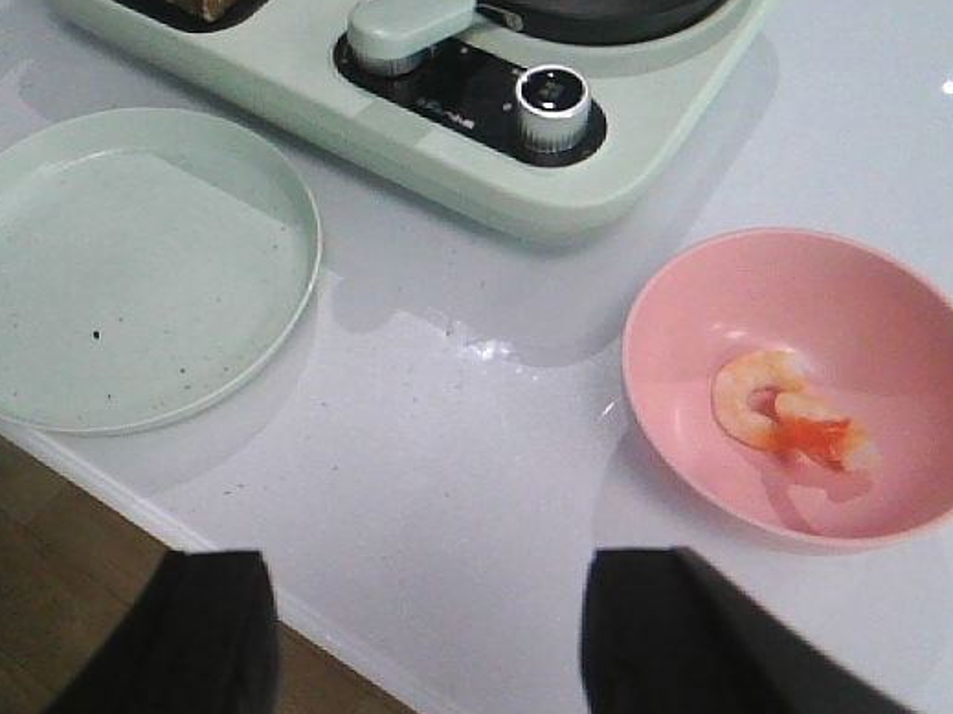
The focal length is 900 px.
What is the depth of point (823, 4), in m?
0.525
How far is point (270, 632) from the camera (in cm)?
10.8
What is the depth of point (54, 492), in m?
1.230
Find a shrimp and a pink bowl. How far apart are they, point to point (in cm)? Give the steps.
Shrimp: pixel (753, 377), depth ≈ 37.8 cm
Pink bowl: pixel (893, 357), depth ≈ 36.5 cm
Offset across the image ≈ 5.1 cm
Depth offset = 37.8 − 36.5 = 1.3 cm
Total distance = √(offset across the image² + depth offset²) = √(5.1² + 1.3²) = 5.3 cm
